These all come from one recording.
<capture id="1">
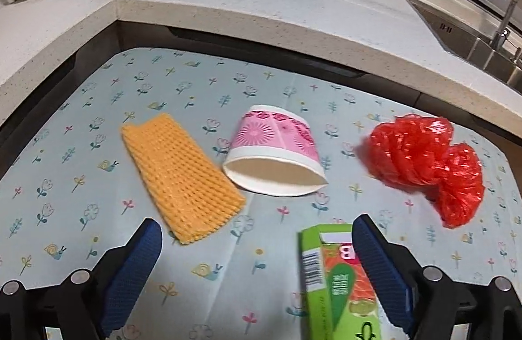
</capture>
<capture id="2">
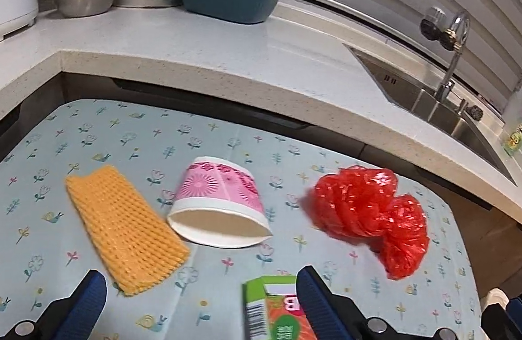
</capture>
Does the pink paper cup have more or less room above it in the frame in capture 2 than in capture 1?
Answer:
more
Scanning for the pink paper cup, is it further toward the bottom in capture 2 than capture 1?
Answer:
yes
